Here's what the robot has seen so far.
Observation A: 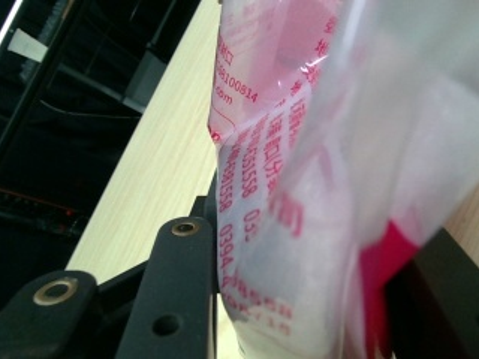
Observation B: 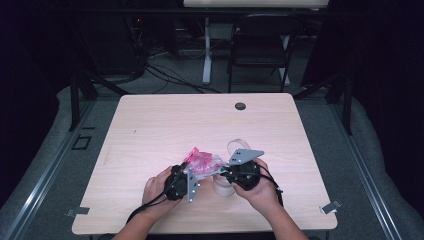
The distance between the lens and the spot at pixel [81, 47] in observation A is 52.9 in.
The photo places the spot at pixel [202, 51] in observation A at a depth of 15.9 in.
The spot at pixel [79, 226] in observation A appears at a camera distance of 68.8 in.
